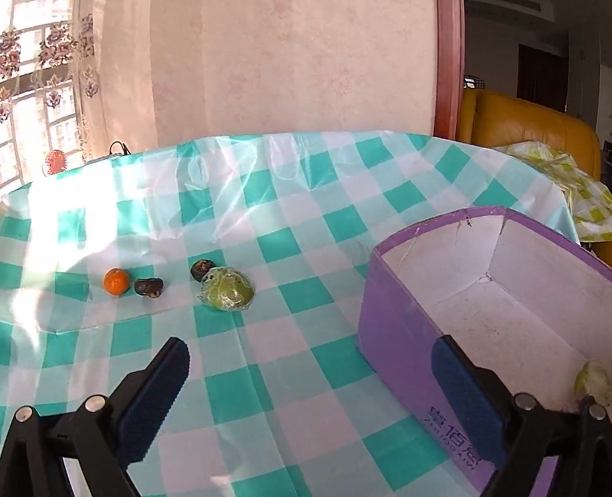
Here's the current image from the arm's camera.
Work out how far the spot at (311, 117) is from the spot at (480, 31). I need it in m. Roughly 4.302 m.
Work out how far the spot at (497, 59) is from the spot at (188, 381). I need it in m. Roughly 4.967 m.
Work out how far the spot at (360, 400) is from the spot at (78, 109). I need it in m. Roughly 1.461 m.
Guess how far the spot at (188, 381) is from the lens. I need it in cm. Around 25.7 cm.
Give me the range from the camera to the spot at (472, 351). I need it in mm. About 275 mm.
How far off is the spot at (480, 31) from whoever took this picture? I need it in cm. That's 293.1 cm.
